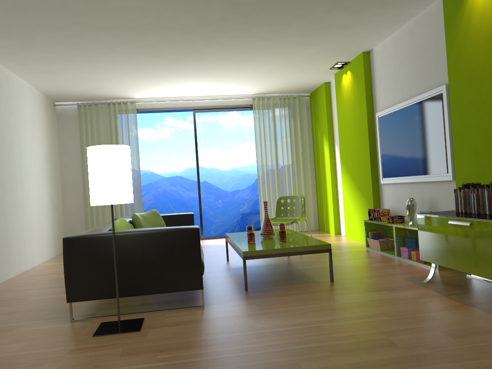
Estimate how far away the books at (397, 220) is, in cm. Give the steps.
Edge pixels: (387, 219), (405, 219)
Real span ≈ 20.4 cm
Span in the image = 405 - 387 = 18 px
Focal length ≈ 430 px
Distance = focal length * real span / span in the image = 430 * 20.4 / 18 = 487.3 cm
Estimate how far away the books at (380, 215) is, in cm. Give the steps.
Edge pixels: (368, 215), (390, 215)
Real span ≈ 28.3 cm
Span in the image = 390 - 368 = 22 px
Distance = focal length * real span / span in the image = 430 * 28.3 / 22 = 553.1 cm
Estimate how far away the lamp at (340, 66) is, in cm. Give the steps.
Edge pixels: (329, 69), (349, 62)
Real span ≈ 31.7 cm
Span in the image = sqrt((349 - 329)^2 + (69 - 62)^2) = 21 px
Distance = focal length * real span / span in the image = 430 * 31.7 / 21 = 649.1 cm
